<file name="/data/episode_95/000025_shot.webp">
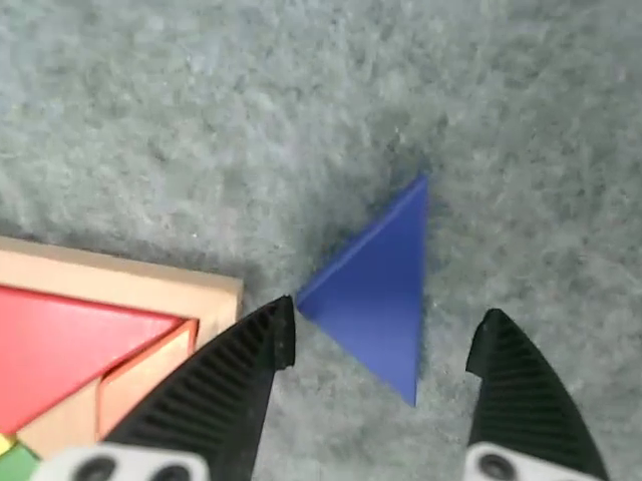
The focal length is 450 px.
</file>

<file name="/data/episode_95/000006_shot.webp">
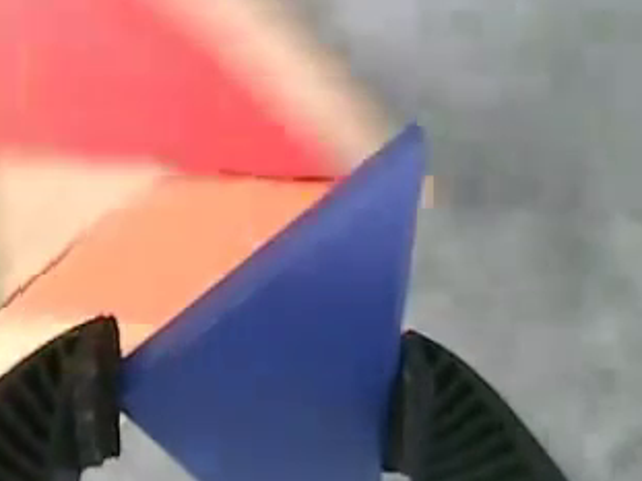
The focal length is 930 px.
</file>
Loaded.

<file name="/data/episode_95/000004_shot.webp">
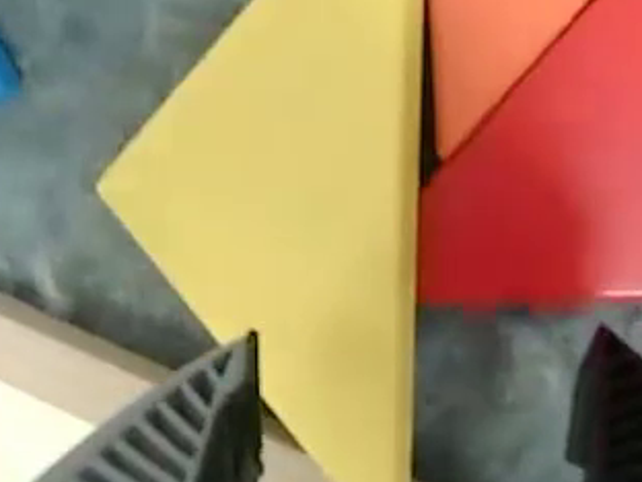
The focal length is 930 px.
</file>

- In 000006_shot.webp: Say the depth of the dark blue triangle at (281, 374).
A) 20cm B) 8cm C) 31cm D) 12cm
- D
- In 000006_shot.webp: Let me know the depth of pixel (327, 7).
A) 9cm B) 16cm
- B
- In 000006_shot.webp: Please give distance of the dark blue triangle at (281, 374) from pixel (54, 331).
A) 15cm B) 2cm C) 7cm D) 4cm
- C
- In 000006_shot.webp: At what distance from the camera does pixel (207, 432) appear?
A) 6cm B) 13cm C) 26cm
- B
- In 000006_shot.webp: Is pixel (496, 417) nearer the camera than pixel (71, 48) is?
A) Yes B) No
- A
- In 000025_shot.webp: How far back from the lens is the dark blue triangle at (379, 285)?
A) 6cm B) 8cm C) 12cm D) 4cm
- C
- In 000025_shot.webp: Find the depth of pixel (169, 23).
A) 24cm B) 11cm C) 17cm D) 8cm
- B
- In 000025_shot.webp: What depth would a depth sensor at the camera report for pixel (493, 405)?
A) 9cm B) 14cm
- A
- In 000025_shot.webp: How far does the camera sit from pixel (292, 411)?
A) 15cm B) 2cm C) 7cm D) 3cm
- A
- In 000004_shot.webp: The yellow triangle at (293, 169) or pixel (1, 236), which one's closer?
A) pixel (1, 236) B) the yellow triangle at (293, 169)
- B
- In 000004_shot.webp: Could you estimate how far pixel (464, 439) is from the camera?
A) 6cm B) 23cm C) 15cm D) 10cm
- C
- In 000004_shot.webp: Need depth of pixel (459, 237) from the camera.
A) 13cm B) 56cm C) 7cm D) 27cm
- A
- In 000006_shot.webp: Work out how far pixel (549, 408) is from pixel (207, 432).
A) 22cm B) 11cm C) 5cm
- B
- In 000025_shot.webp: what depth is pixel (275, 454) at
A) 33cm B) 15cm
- B
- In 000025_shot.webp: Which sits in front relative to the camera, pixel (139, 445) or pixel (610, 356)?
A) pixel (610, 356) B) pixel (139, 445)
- B
